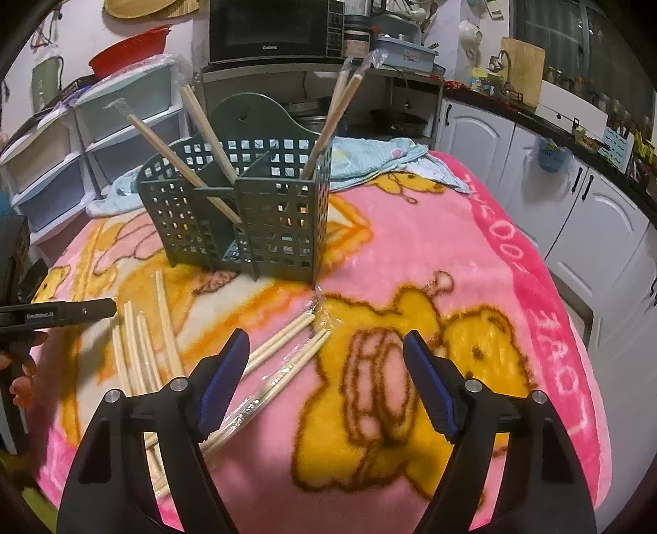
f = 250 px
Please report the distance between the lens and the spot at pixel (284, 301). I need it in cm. 22.2 cm
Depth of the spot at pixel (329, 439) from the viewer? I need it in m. 0.140 m
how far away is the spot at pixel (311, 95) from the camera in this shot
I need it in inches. 40.7 in
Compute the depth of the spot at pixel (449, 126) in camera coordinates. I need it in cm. 108.7 cm
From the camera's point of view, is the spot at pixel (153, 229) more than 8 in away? yes
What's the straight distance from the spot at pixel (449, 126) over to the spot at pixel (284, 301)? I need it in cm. 137.3 cm
